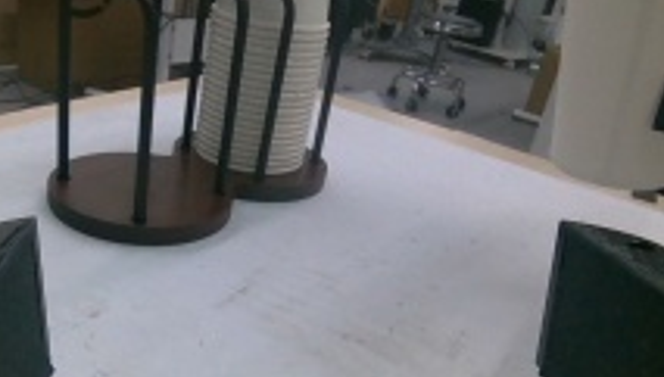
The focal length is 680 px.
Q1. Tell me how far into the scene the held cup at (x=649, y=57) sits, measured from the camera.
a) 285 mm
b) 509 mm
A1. a)

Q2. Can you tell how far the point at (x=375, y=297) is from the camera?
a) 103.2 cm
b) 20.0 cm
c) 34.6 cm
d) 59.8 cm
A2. c)

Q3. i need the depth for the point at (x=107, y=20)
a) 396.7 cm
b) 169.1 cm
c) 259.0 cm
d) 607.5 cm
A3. c)

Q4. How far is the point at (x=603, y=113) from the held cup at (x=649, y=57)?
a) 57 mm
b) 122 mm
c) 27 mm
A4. c)

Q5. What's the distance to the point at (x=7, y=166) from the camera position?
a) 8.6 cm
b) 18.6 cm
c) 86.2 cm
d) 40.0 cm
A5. d)

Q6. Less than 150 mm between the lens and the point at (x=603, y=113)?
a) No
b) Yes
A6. a)

